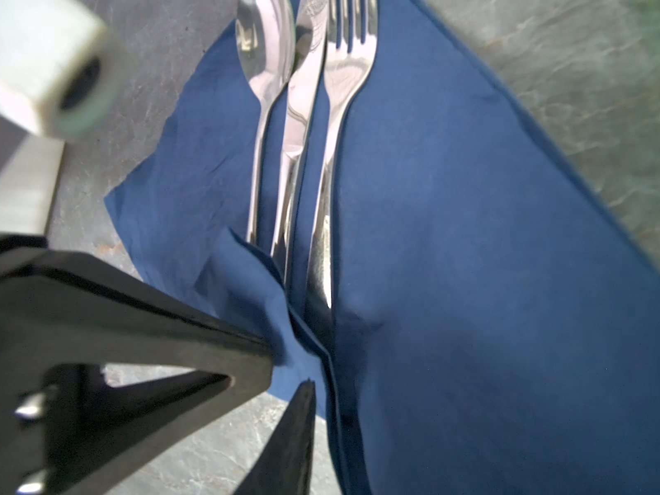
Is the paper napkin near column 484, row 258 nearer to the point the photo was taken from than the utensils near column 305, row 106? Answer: yes
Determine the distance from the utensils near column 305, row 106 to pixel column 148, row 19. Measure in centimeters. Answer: 14.6 centimeters
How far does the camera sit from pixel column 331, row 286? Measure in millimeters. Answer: 114 millimeters
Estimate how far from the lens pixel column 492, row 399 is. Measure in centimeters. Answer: 8.8 centimeters
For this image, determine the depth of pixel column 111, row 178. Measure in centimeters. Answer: 20.8 centimeters
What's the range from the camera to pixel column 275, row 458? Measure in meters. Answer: 0.067 meters
